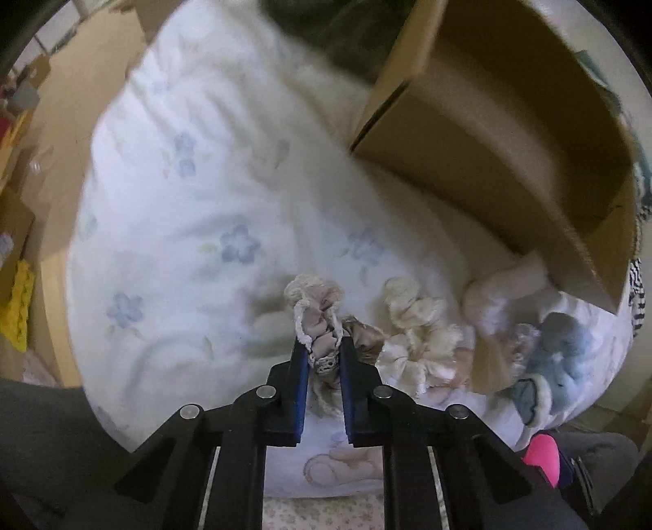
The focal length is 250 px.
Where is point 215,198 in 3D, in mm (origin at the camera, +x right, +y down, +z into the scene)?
(-60, -44, 126)

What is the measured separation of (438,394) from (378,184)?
147 millimetres

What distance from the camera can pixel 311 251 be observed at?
13.6 cm

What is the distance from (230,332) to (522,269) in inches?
7.03

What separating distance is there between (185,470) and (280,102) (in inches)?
7.14

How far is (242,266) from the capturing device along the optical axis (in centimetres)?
13.0

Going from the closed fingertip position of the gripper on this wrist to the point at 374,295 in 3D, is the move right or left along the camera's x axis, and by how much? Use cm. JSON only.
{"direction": "right", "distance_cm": 3.0}

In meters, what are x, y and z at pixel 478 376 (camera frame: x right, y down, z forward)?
(0.117, 0.074, 0.152)

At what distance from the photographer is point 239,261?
129 mm

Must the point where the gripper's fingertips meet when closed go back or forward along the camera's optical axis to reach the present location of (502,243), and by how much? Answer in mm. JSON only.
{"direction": "forward", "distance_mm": 26}

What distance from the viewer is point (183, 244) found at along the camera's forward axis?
121 millimetres

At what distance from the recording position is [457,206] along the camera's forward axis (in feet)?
0.475

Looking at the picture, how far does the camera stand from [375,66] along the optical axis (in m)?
0.140

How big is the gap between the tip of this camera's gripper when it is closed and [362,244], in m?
0.059

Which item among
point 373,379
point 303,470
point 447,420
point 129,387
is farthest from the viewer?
point 303,470

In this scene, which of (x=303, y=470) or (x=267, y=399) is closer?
(x=267, y=399)

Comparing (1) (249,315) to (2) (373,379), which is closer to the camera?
(2) (373,379)

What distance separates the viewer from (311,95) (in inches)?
5.31

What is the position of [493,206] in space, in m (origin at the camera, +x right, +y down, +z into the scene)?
(0.094, -0.039, 0.112)

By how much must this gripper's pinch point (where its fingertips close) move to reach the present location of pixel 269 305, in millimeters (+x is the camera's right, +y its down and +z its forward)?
(-29, -20, 2)

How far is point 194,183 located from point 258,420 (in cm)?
12.5

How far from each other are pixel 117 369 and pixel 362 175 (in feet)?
0.622

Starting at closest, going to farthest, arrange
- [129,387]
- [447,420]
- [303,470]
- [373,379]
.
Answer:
[447,420], [373,379], [129,387], [303,470]

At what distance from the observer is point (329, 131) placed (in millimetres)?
136

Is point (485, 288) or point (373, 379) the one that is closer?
point (373, 379)

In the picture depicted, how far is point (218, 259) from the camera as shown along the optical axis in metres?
0.127

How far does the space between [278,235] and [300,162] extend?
0.146 feet
